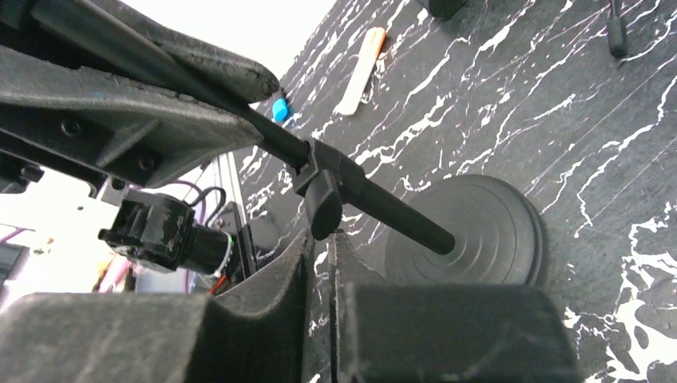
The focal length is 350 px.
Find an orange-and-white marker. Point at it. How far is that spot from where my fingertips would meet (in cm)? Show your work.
Where the fingertips would meet: pixel (320, 236), depth ≈ 14.9 cm
Orange-and-white marker: pixel (374, 37), depth ≈ 42.5 cm
Forward = object depth - fingertip depth = 42.5 - 14.9 = 27.6 cm
Right of the fingertips ≈ 5.2 cm
Down from the fingertips ≈ -21.1 cm
Total distance = sqrt(forward^2 + right^2 + down^2) = sqrt(27.6^2 + 5.2^2 + (-21.1)^2) = 35.1 cm
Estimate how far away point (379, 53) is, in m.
0.422
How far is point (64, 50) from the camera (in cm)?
10.9
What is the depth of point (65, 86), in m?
0.107
